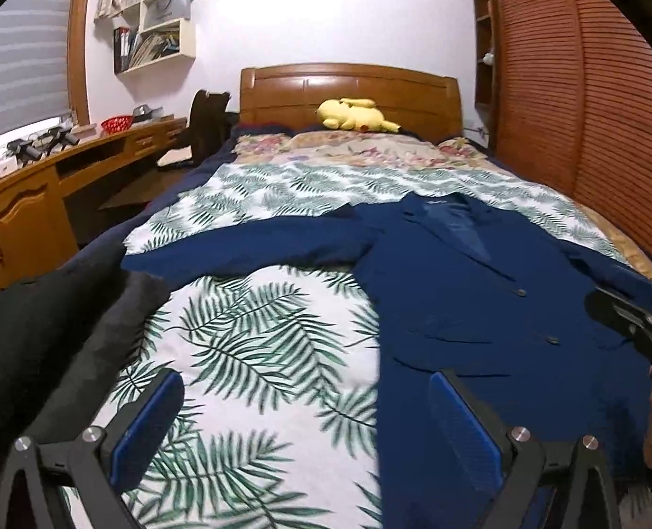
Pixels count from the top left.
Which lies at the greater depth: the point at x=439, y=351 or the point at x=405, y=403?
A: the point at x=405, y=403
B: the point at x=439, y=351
B
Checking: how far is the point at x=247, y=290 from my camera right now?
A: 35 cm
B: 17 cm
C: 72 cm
A
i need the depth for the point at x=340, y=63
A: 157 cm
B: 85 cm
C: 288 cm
A
